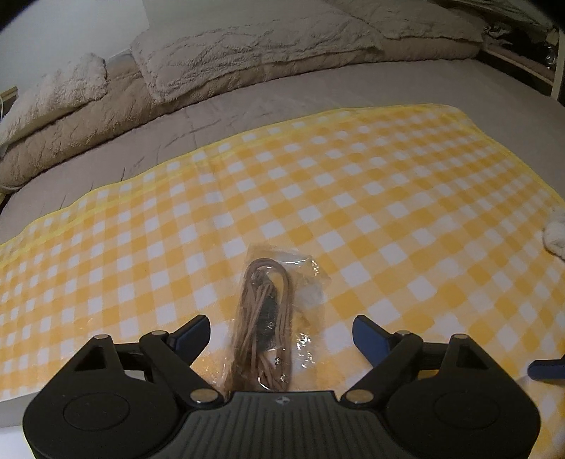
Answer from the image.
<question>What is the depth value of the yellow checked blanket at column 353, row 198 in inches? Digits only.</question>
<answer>9.8</answer>
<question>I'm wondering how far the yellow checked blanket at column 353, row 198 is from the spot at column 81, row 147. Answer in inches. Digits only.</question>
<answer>23.6</answer>
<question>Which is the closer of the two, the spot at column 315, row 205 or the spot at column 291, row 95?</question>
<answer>spot at column 315, row 205</answer>
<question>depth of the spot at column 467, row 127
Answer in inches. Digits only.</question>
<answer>13.4</answer>
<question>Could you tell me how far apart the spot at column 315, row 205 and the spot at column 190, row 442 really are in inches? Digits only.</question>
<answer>9.1</answer>
